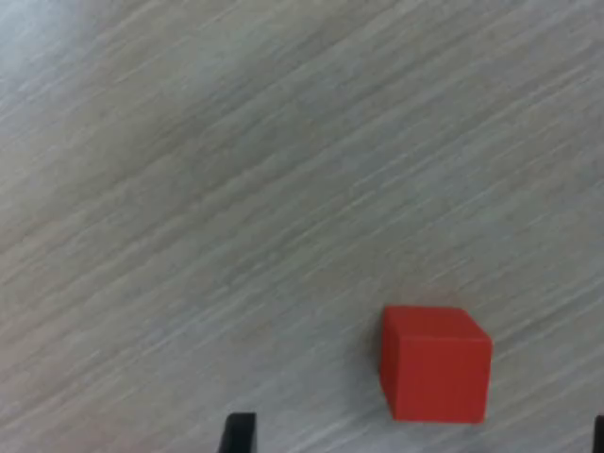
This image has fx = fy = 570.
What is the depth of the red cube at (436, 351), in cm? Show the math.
True span ~ 3.4 cm
Endpoints: (434, 421), (438, 307)
Apparent span = sqrt((438 - 434)**2 + (421 - 307)**2) = 114 px
Depth = focal length * true span / apparent span = 570 * 3.4 / 114 = 17.0 cm
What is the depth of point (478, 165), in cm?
17.4
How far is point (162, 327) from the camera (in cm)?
18.2
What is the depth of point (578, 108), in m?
0.17
